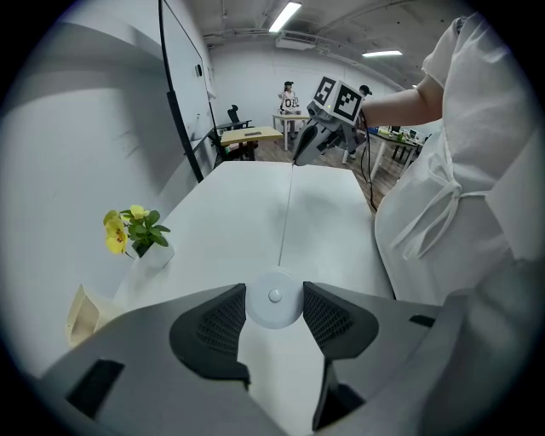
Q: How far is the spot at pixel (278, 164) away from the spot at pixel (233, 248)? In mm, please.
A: Looks like 409 millimeters.
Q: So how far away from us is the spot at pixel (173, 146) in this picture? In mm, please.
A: 863 millimeters or so.
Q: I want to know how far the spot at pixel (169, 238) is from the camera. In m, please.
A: Looks like 0.287 meters.
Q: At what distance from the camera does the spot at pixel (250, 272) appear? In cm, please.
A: Depth: 22.8 centimeters.
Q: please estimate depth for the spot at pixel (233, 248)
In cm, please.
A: I'd estimate 26.5 centimeters.
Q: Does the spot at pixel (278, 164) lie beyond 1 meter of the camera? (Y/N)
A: N
